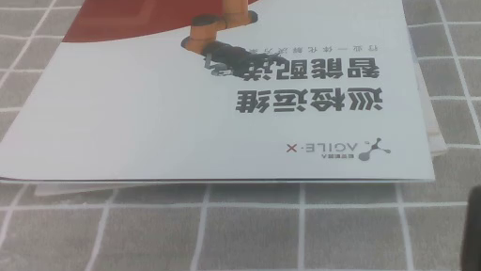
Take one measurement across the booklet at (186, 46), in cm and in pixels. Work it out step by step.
Actual size ≈ 20.9 cm
Edge pixels: (60, 47), (410, 46)
Apparent size = sqrt((410 - 60)^2 + (47 - 46)^2) = 350 px
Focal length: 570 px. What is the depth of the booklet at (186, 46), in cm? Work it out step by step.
Depth = focal length * actual size / apparent size = 570 * 20.9 / 350 = 34.0 cm
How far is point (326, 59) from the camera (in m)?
0.32
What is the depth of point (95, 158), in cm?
27.8
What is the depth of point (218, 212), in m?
0.28
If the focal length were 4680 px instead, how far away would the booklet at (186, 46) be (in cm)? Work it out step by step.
Depth = focal length * actual size / apparent size = 4680 * 20.9 / 350 = 279.5 cm
